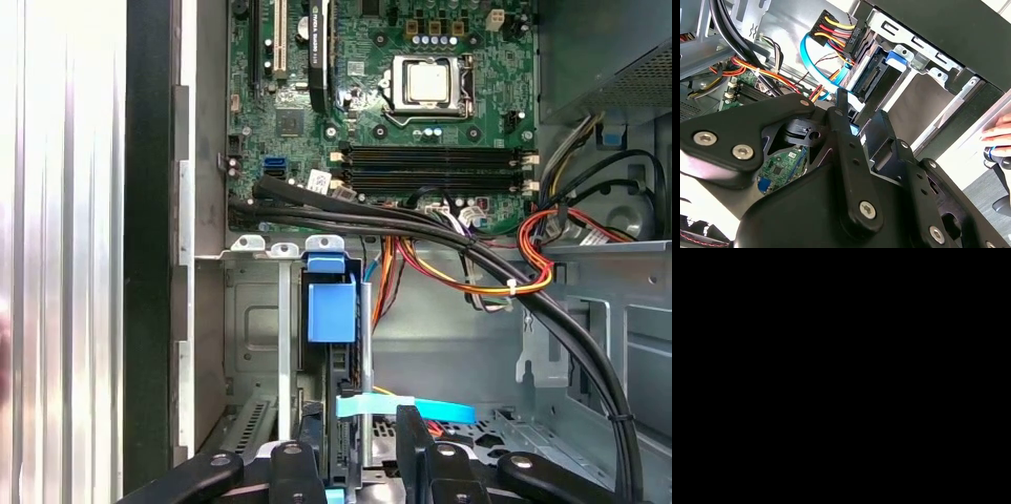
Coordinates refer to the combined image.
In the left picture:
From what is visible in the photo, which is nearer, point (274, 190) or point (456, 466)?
point (456, 466)

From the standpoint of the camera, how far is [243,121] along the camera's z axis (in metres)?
0.324

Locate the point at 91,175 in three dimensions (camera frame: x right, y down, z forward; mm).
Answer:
(-200, -68, 338)

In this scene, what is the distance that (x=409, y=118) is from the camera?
0.325m

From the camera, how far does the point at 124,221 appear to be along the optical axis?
166mm

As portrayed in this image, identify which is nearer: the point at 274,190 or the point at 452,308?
the point at 274,190

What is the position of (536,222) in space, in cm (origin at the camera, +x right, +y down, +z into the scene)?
(14.7, -2.6, 30.5)

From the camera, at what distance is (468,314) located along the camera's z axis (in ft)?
1.135

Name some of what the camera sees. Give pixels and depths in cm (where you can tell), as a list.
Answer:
- disk (339, 421): 19.0 cm
- light blue ribbon cable (443, 411)

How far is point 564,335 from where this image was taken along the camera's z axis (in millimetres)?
236

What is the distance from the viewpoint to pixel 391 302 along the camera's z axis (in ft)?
1.110

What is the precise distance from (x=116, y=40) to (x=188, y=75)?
227 millimetres

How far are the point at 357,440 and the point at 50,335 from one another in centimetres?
27.9

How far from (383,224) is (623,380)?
0.162 metres

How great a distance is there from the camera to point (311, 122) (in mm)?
326

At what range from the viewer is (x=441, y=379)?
0.343m

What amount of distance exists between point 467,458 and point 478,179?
25.9 cm

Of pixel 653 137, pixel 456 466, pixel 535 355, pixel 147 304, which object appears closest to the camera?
pixel 456 466
